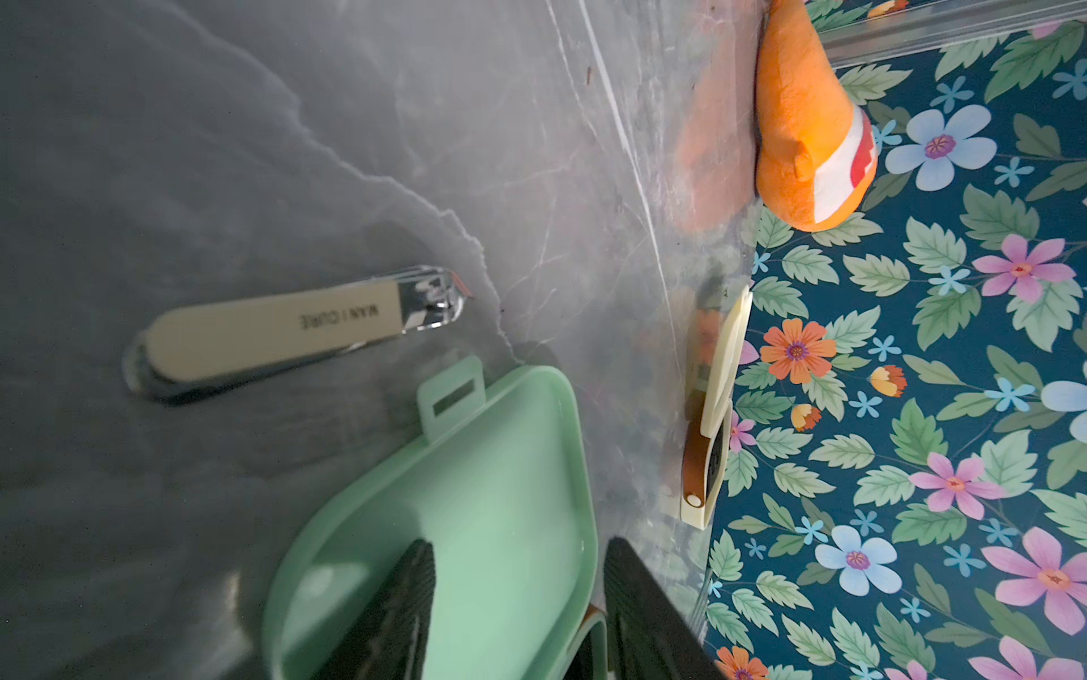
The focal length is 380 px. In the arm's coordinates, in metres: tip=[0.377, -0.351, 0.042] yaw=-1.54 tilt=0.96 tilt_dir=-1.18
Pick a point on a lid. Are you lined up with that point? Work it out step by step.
Lid: pixel (471, 500)
Spot straight below the gripper: (455, 518)
Error right in the picture ≈ 0.006 m
Error up in the picture ≈ 0.003 m
Picture right, in the arm's axes = (cos(yaw), sin(yaw)) = (cos(-1.54), sin(-1.54)) = (0.031, -1.000)
Picture up, in the arm's axes = (-sin(yaw), cos(yaw)) = (1.000, 0.031)
Move = error right · picture right + error up · picture up = 0.006 · (0.031, -1.000) + 0.003 · (1.000, 0.031) = (0.003, -0.006) m
Target = tip + move = (0.377, -0.351) + (0.003, -0.006) = (0.380, -0.357) m
Distance to move = √(0.003² + (-0.006)²) = 0.007 m
Lined up (within 0.02 m)? 0.007 < 0.02, so yes
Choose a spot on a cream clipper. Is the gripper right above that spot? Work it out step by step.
Cream clipper: pixel (277, 329)
Spot straight below the gripper: (455, 518)
Error right in the picture ≈ -0.040 m
Error up in the picture ≈ 0.057 m
Picture right, in the arm's axes = (cos(yaw), sin(yaw)) = (cos(-1.54), sin(-1.54)) = (0.031, -1.000)
Picture up, in the arm's axes = (-sin(yaw), cos(yaw)) = (1.000, 0.031)
Move = error right · picture right + error up · picture up = -0.040 · (0.031, -1.000) + 0.057 · (1.000, 0.031) = (0.056, 0.042) m
Target = tip + move = (0.377, -0.351) + (0.056, 0.042) = (0.433, -0.309) m
Distance to move = √(0.056² + 0.042²) = 0.070 m
Lined up (within 0.02 m)? 0.070 ≥ 0.02, so no
